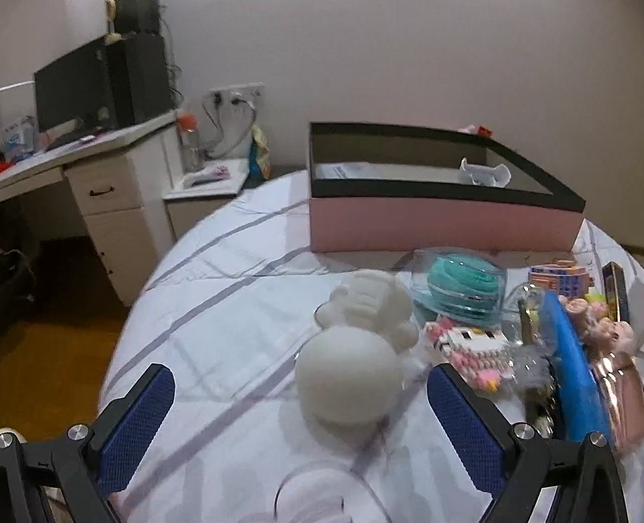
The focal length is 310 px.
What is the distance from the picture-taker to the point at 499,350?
131 mm

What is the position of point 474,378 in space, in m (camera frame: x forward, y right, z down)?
(0.125, 0.073, 0.054)

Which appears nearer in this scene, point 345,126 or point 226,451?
point 226,451

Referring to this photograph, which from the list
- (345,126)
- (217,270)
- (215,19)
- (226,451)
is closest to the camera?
(226,451)

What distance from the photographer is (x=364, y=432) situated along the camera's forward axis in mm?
120

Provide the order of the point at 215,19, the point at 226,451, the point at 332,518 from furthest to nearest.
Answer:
the point at 215,19 → the point at 226,451 → the point at 332,518

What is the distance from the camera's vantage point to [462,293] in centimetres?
15.1

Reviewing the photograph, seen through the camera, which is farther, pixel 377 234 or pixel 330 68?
pixel 330 68

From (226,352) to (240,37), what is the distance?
1342 millimetres

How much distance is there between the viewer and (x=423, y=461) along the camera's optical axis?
0.107 metres

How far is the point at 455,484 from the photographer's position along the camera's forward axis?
0.096 m

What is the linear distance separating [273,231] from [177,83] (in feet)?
4.236

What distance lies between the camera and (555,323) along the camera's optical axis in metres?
0.132

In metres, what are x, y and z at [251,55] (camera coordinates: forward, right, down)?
(1.065, -0.277, -0.875)

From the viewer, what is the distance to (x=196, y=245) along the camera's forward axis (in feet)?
0.802

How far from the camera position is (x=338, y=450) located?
11.3 cm

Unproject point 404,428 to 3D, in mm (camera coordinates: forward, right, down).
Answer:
(121, 38, 74)

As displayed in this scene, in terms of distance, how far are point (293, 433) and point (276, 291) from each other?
0.322 feet

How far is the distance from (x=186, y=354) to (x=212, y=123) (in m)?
1.327

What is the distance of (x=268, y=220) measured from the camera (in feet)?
0.911

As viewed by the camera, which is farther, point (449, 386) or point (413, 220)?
point (413, 220)

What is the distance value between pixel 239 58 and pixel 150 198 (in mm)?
702

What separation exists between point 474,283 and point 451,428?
0.087 m
